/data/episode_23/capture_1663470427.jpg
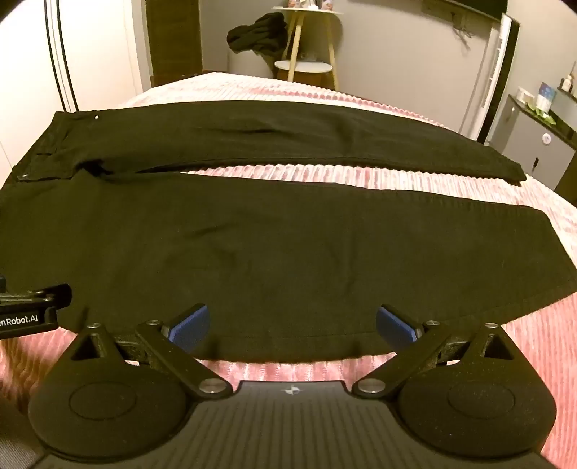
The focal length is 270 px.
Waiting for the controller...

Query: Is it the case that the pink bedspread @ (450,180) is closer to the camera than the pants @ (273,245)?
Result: No.
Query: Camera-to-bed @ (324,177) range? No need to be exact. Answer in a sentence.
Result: The image puts the bed @ (324,177) at a depth of 34 cm.
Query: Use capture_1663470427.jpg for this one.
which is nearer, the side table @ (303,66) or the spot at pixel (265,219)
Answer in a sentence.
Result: Between the side table @ (303,66) and the spot at pixel (265,219), the one that comes first in depth is the spot at pixel (265,219).
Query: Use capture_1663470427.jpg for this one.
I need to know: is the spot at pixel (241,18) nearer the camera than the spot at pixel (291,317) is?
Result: No.
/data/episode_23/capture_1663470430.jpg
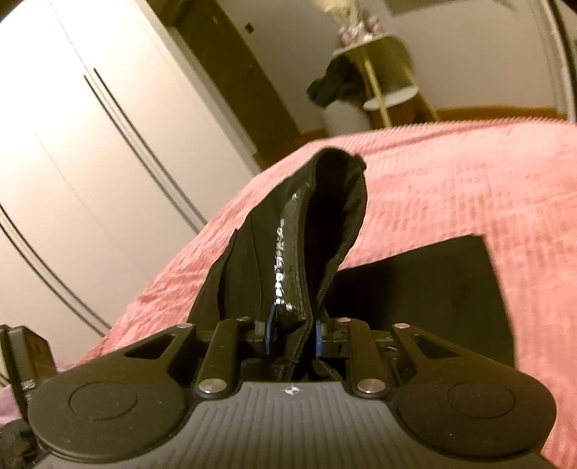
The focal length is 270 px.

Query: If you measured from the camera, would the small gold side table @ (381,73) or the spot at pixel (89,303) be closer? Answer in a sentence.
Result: Of the small gold side table @ (381,73) and the spot at pixel (89,303), the shallower in depth is the spot at pixel (89,303).
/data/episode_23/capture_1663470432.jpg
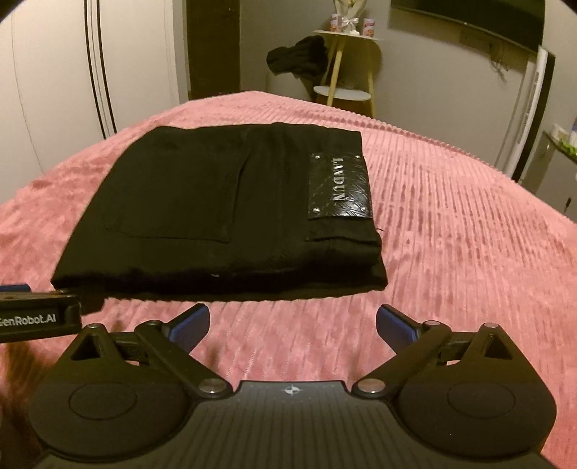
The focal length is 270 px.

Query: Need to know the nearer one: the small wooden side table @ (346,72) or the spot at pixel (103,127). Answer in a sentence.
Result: Comparing the small wooden side table @ (346,72) and the spot at pixel (103,127), the smaller distance from the camera belongs to the spot at pixel (103,127).
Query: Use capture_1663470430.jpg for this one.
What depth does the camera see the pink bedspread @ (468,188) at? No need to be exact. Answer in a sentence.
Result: Seen from the camera, the pink bedspread @ (468,188) lies at a depth of 32 cm.
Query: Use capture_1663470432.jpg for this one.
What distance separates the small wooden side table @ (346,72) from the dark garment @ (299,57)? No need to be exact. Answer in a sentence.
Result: distance from the small wooden side table @ (346,72) to the dark garment @ (299,57) is roughly 37 cm
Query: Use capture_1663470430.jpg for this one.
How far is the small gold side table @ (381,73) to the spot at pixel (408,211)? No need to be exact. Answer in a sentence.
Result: The direct distance between the small gold side table @ (381,73) and the spot at pixel (408,211) works out to 177 cm.
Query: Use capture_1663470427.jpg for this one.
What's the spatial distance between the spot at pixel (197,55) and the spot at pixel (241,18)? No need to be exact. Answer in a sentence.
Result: Going straight from the spot at pixel (197,55) to the spot at pixel (241,18) covers 70 cm.
